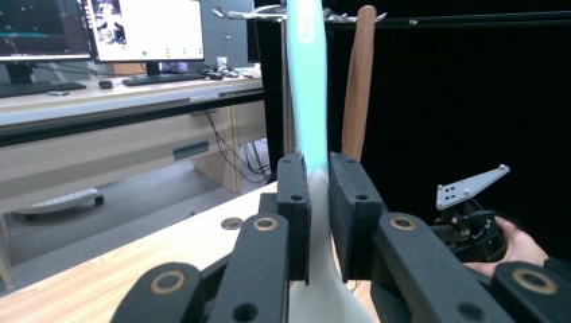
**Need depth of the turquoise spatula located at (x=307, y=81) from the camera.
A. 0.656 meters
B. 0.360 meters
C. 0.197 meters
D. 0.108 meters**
D

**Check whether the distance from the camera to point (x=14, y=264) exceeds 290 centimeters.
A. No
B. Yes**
A

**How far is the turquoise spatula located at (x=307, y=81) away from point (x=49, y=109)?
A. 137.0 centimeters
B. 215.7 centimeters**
A

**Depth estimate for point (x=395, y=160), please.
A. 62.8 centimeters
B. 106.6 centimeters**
B

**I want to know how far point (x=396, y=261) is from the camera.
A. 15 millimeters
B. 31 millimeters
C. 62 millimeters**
C

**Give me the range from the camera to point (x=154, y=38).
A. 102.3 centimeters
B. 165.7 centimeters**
B

